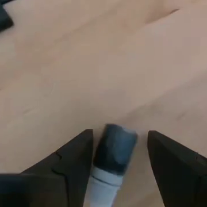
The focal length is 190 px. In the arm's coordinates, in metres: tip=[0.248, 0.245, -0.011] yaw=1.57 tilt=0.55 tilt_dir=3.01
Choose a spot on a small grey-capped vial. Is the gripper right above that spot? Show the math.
Small grey-capped vial: at (117, 145)
Going straight down, the gripper lands at: (124, 136)
Error right in the image ≈ -0.006 m
Error up in the image ≈ -0.006 m
Image right, in the arm's axes = (cos(yaw), sin(yaw)) = (cos(1.57), sin(1.57)) = (0.001, 1.000)
Image up, in the arm's axes = (-sin(yaw), cos(yaw)) = (-1.000, 0.001)
Move = error right × image right + error up × image up = -0.006 × (0.001, 1.000) + (-0.006) × (-1.000, 0.001) = (0.006, -0.006) m
Goal = tip + move = (0.248, 0.245) + (0.006, -0.006) = (0.254, 0.239) m
Distance to move = √(0.006² + (-0.006)²) = 0.008 m
Lined up (within 0.02 m)? 0.008 < 0.02, so yes
